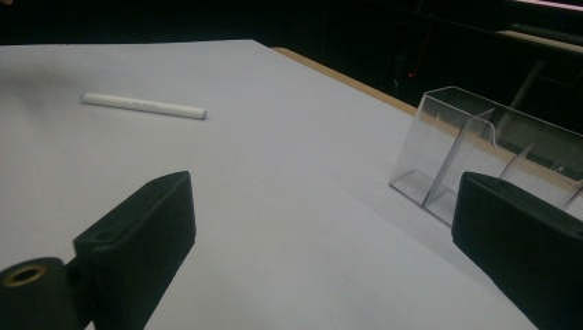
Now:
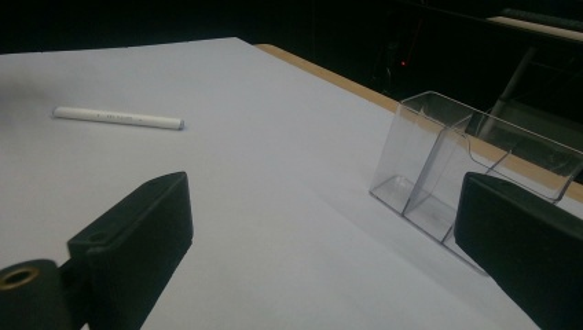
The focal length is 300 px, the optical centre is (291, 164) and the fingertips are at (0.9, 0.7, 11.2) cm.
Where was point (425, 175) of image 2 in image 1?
[444, 171]
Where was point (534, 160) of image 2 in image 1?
[549, 161]
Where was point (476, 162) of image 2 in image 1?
[491, 162]
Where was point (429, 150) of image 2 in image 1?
[448, 149]
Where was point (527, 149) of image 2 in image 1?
[540, 150]
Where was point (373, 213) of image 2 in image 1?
[393, 204]
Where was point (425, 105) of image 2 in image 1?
[446, 100]
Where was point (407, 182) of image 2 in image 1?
[425, 177]
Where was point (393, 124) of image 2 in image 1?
[414, 120]
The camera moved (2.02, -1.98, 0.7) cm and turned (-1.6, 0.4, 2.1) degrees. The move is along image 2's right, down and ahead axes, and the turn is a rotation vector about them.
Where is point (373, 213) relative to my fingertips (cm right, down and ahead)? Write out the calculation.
In image 1: (393, 204)
Lens distortion: small
Corrected for the turn = (393, 204) rotated by (1.6, -0.4, -2.1) degrees = (392, 192)
Shift in y = 192 - 213 = -21 px
Pixels from centre = 192 - 164 = 28 px
Depth = (focal length × move down - pixels from centre × move ahead) / shift = (300 × (-1.98) - 28 × 0.7) / (-21) = (-594 - 19.6) / (-21) = -613.6 / (-21) = 29.2 cm
Right of the camera = (x - centre x) × depth / focal length = (373 - 291) × 29.2 / 300 = 8.0 cm
Down from the camera = (y - centre y) × depth / focal length = (213 - 164) × 29.2 / 300 = 4.8 cm
From the fingertips = (right, down, depth) - fingertips = (8.0, 4.8, 29.2) - (0.9, 0.7, 11.2) = (7.1, 4.1, 18.0) cm
If I closed now, would that point be between the fingertips? no
